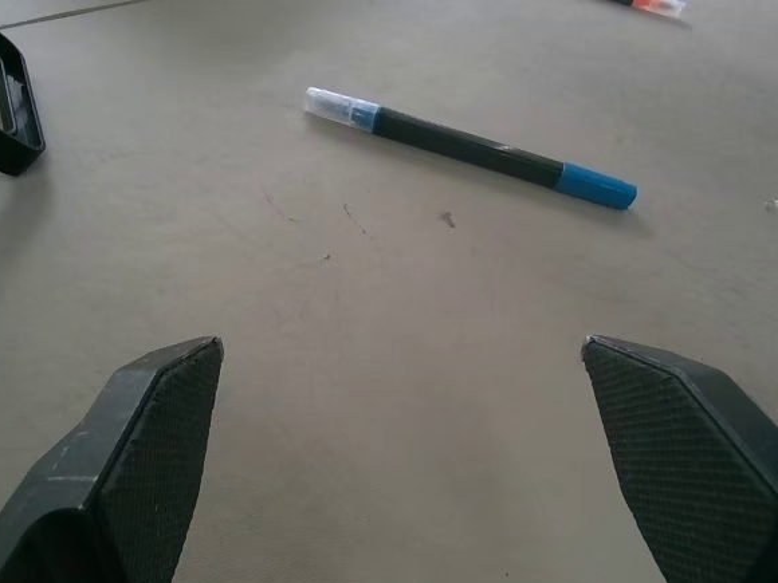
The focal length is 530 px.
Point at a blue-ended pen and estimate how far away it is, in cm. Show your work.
Position in the image: (570, 180)
Edges: (306, 99), (633, 198)
Apparent size = √((633 - 306)² + (198 - 99)²) = 342 px
Physical size ≈ 13.6 cm
Depth = focal length × physical size / apparent size = 530 × 13.6 / 342 = 21.1 cm
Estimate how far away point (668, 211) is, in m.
0.21
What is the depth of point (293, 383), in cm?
13.8
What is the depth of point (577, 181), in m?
0.21
